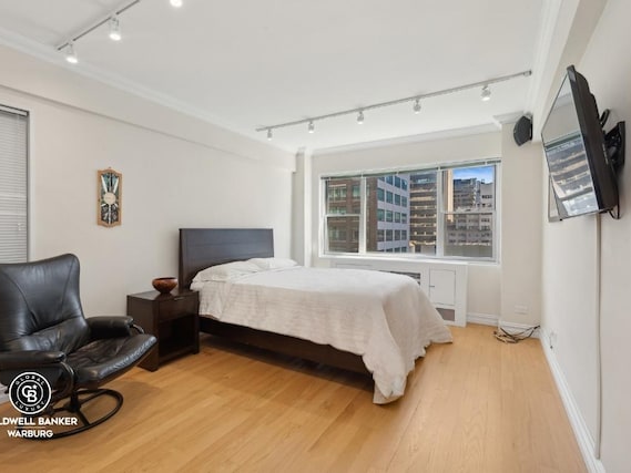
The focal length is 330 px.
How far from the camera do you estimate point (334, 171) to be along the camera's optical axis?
5723mm

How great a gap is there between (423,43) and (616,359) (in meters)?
2.30

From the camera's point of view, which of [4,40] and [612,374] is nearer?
[612,374]

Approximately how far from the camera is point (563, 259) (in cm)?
265

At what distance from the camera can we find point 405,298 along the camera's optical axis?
3.07 m

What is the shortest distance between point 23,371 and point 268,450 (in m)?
1.52

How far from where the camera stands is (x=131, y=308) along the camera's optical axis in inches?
123

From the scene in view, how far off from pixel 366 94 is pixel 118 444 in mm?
3544

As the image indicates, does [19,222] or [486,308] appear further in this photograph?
[486,308]

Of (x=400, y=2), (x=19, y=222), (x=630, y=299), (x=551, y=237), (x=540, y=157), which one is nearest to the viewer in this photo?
(x=630, y=299)

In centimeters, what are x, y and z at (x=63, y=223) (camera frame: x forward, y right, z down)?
(271, -216, -11)

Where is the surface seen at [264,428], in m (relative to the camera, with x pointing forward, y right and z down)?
(2.15, -0.34, 1.26)

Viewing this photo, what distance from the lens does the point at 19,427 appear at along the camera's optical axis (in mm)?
2031

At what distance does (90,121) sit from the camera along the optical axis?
2900 mm

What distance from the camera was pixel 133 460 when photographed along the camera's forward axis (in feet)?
5.89

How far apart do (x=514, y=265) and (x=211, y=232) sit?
3.72 m

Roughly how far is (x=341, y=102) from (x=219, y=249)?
2.27 m

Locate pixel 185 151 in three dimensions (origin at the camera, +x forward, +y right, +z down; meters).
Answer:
(3.81, -1.54, -1.01)

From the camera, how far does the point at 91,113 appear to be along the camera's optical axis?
9.52ft

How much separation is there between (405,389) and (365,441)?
0.80 meters

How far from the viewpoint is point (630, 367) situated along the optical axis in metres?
1.38

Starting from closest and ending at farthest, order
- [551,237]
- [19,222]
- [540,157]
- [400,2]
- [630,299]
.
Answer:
[630,299]
[400,2]
[19,222]
[551,237]
[540,157]

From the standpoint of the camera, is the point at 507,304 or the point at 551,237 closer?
the point at 551,237
